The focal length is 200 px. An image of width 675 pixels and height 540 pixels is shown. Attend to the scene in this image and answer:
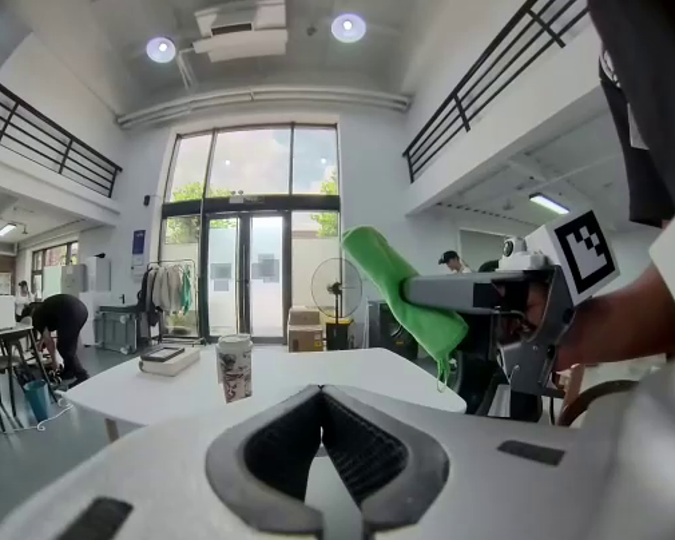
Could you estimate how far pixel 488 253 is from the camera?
3.966 meters

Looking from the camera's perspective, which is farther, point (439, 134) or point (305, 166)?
point (305, 166)

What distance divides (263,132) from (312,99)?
4.070ft

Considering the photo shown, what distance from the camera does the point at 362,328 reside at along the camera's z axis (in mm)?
3386

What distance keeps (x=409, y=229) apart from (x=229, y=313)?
3729 millimetres

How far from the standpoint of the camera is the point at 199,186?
11.269 feet

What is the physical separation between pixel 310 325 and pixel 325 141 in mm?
3751

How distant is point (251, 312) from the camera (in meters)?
3.430

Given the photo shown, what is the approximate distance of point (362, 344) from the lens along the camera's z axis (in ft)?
10.651

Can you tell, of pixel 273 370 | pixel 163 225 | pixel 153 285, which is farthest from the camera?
pixel 163 225

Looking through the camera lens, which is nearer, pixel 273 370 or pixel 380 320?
pixel 273 370

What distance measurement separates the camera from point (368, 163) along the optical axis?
147.11 inches

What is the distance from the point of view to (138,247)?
2.790 meters

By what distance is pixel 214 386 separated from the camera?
50.3cm

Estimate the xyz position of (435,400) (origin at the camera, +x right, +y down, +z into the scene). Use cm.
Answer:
(27.6, 35.1, 46.5)

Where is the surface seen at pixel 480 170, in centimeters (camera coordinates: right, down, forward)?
(171.9, -120.8, 206.2)

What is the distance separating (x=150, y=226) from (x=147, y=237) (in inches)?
8.37

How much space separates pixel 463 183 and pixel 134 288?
570.1 centimetres

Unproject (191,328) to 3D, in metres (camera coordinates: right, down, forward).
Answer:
(-2.862, 1.119, 3.270)

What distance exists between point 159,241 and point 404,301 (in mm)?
4693

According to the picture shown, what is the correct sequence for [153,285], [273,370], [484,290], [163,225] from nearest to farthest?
[484,290] < [273,370] < [153,285] < [163,225]

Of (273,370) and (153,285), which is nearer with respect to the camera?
(273,370)

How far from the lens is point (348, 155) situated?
12.113ft
